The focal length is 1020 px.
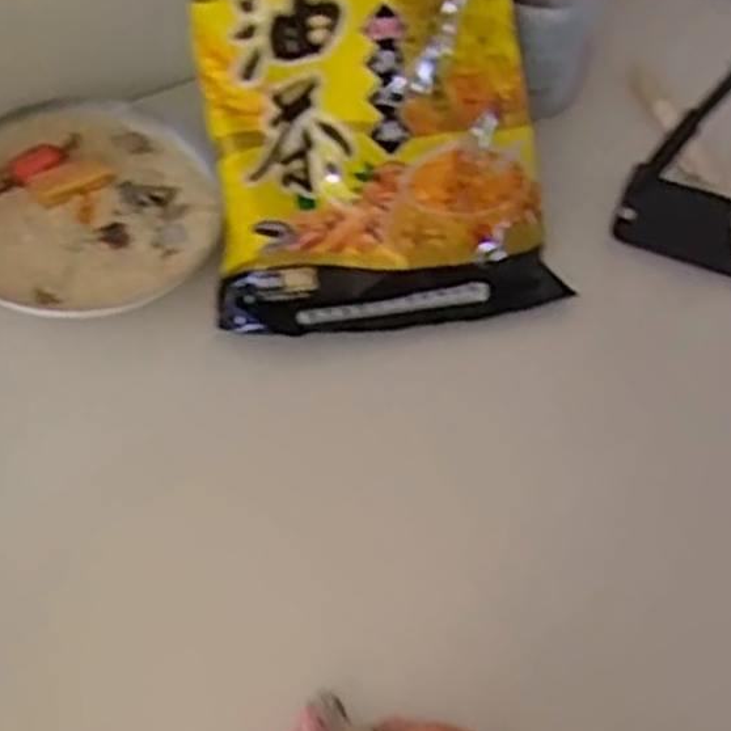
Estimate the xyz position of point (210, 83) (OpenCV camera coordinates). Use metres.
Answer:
(-0.092, -0.166, 0.618)

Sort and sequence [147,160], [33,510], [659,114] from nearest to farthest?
[33,510]
[147,160]
[659,114]

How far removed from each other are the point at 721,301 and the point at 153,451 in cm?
37.3

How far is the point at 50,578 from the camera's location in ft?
1.993

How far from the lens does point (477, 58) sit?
67.1 cm

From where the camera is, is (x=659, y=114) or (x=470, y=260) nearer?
(x=470, y=260)

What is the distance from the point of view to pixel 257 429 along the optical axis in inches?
25.44

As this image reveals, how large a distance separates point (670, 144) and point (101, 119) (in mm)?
369

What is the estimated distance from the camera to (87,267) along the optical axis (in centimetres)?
60.7

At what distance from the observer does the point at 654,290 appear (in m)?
0.675

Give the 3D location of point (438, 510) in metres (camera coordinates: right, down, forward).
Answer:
(0.049, 0.098, 0.685)

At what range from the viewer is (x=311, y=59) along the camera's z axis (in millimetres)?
620

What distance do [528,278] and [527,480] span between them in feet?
0.439

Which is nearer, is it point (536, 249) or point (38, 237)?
point (38, 237)

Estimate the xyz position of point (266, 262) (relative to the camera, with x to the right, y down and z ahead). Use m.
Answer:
(-0.059, -0.061, 0.615)

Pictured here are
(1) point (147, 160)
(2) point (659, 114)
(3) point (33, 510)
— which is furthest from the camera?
(2) point (659, 114)

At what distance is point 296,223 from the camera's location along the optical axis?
61.9 centimetres

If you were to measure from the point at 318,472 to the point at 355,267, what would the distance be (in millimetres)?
135

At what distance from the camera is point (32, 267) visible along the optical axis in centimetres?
60.0

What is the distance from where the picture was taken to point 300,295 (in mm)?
620

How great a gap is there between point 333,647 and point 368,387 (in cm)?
17.4

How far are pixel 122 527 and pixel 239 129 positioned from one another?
252mm
